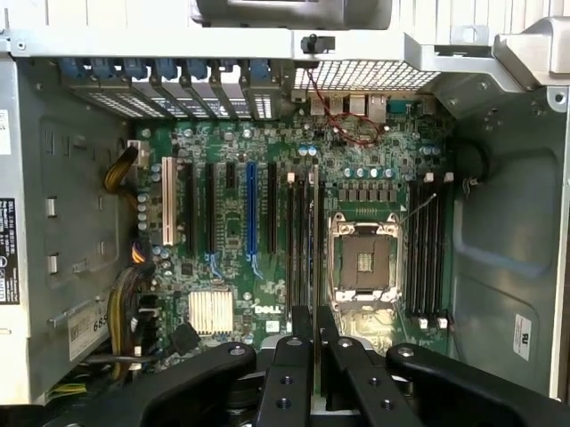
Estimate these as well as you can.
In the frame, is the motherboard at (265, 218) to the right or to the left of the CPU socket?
left

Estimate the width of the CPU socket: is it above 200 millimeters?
no

